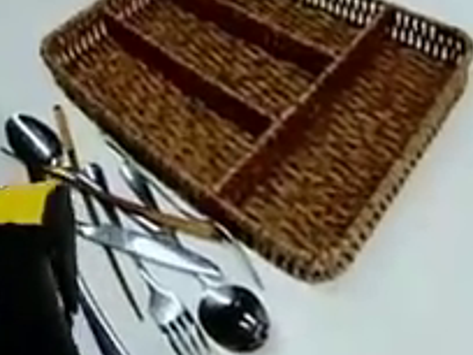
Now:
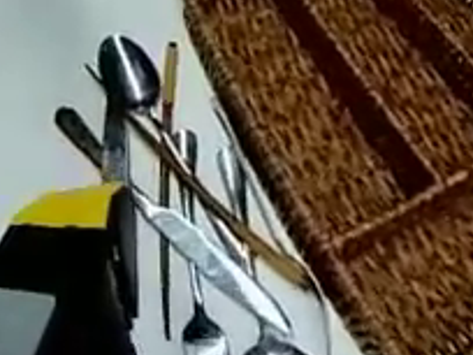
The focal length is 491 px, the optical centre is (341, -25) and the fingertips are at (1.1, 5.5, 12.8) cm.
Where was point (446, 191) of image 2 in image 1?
[285, 126]
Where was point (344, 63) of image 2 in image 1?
[184, 68]
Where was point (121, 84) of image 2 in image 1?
[32, 150]
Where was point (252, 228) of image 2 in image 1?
[163, 211]
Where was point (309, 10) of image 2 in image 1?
[146, 40]
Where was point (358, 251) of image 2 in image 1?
[244, 196]
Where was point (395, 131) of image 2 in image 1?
[236, 100]
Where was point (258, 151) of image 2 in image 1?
[147, 156]
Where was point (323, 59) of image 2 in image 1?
[168, 71]
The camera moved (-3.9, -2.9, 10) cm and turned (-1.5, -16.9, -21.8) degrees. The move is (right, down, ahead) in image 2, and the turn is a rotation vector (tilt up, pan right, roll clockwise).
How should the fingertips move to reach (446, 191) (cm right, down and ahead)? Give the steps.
Match in image 1: (285, 126)
Lens distortion: too large to triangulate
Estimated depth ≈ 27.7 cm
Right of the camera ≈ 6.5 cm
Down from the camera ≈ 13.3 cm
Offset = (right, down, depth) - fingertips = (6.5, 13.3, 27.7) - (1.1, 5.5, 12.8) = (5.4, 7.8, 14.9) cm
Between the fingers? no
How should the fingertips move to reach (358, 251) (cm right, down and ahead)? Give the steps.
Match in image 1: (244, 196)
Lens distortion: too large to triangulate
Estimated depth ≈ 26.5 cm
Right of the camera ≈ 1.0 cm
Down from the camera ≈ 16.8 cm
Offset = (right, down, depth) - fingertips = (1.0, 16.8, 26.5) - (1.1, 5.5, 12.8) = (-0.1, 11.3, 13.7) cm
Between the fingers? no
